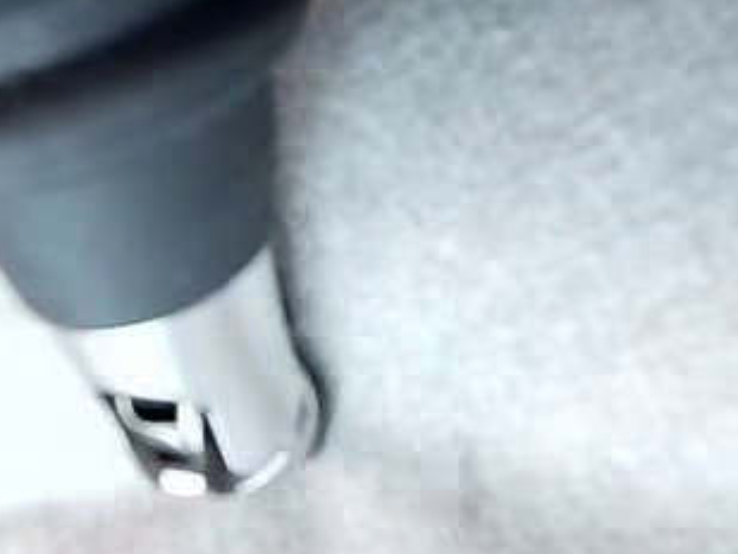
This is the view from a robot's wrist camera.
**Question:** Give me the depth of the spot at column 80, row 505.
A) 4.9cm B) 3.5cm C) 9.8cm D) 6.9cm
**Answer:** C) 9.8cm

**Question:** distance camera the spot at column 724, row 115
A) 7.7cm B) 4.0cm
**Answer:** A) 7.7cm

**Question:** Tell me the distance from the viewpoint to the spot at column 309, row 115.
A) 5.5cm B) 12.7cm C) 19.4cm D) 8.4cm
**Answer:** D) 8.4cm

